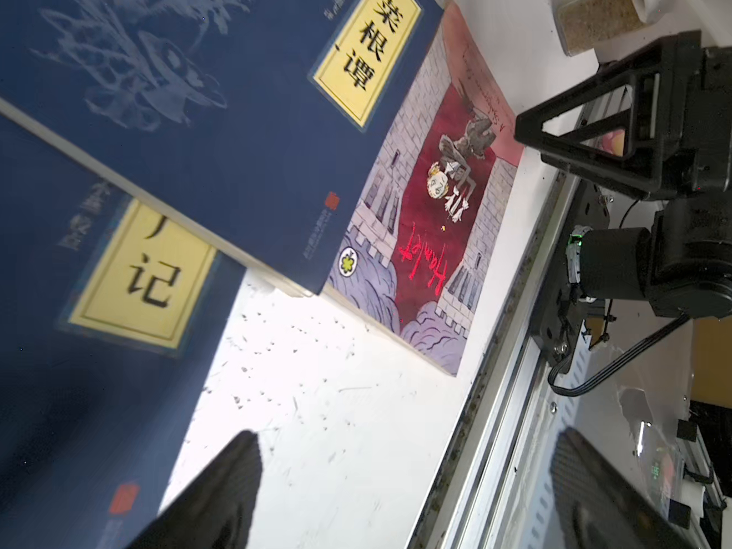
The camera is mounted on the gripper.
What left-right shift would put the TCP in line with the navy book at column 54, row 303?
Left: 0.100 metres

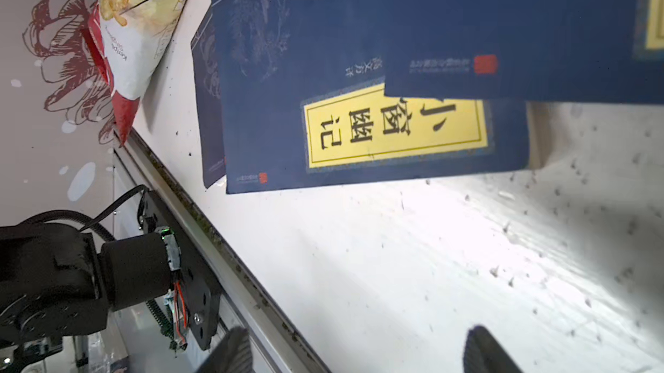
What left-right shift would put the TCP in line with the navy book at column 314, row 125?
Left: 0.023 metres

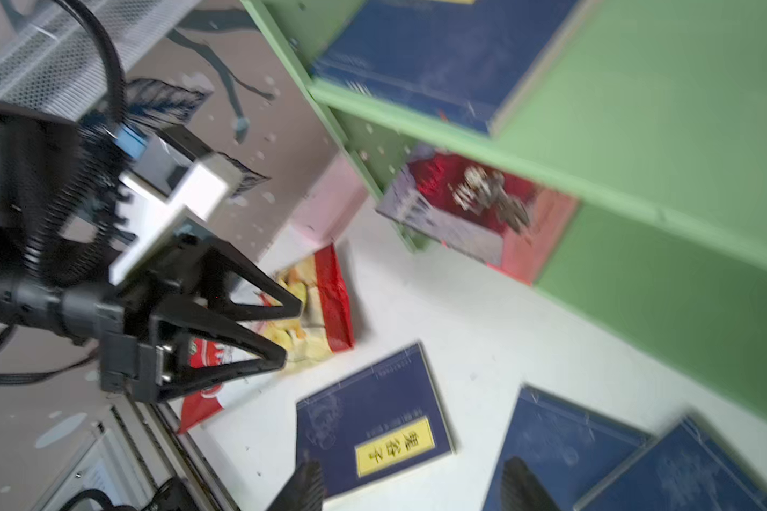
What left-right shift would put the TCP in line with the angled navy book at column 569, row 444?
Right: 0.152 metres

